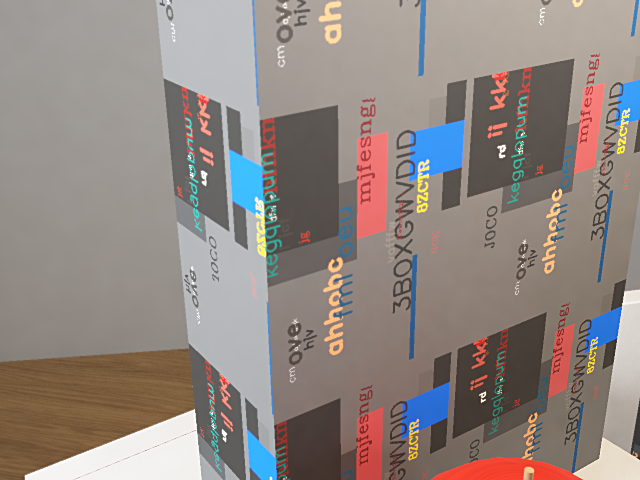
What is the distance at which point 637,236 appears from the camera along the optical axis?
3094 millimetres

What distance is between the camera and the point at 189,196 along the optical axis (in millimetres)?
249

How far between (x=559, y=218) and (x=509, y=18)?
0.252 feet

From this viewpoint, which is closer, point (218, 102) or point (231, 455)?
point (218, 102)

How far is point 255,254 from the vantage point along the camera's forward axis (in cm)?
22.2

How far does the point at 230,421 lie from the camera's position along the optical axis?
0.267 m

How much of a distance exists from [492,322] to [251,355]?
8.8 cm

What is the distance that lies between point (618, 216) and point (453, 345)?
8.3 centimetres

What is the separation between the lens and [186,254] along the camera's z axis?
0.263 m

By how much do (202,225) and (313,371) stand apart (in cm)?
5.4

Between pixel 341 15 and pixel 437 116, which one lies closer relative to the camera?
pixel 341 15

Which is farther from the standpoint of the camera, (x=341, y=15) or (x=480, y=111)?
(x=480, y=111)

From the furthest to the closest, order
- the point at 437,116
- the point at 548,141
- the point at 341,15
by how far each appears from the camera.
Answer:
the point at 548,141, the point at 437,116, the point at 341,15

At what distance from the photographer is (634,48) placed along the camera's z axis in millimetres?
274

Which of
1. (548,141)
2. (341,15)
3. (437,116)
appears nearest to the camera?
(341,15)

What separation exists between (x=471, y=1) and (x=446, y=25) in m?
0.010

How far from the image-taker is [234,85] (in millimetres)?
208

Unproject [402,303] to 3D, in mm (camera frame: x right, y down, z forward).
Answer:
(25, 19, 252)

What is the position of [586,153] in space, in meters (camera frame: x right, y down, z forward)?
(0.090, -0.029, 0.279)

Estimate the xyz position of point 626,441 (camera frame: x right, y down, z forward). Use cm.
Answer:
(19.4, 12.7, 52.5)

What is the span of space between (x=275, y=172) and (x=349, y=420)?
0.089 m

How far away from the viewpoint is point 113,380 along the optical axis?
2894 millimetres

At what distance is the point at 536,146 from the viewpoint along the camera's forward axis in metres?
0.263
